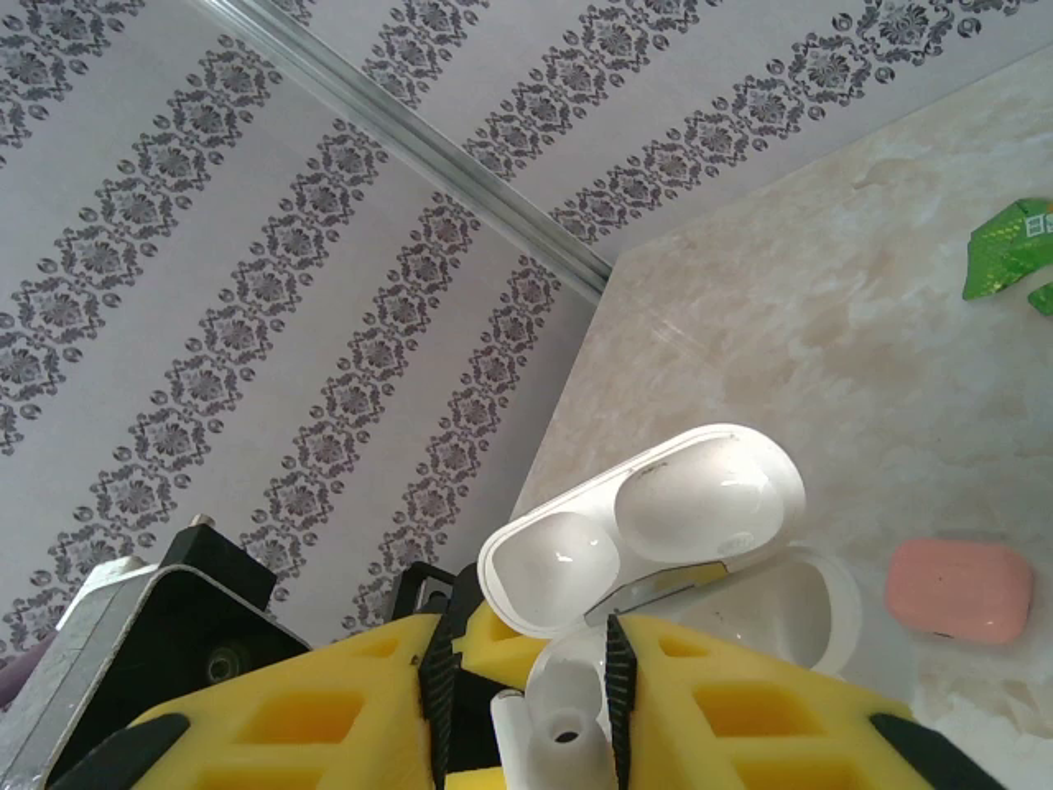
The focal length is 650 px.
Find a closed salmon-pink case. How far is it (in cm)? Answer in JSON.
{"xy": [958, 590], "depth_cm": 28.9}
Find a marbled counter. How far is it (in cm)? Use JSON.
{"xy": [792, 331], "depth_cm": 49.7}
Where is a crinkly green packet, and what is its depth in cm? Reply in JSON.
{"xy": [1007, 247], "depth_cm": 36.7}
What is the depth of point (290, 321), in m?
0.680
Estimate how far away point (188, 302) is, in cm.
63.1
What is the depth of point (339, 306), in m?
0.708
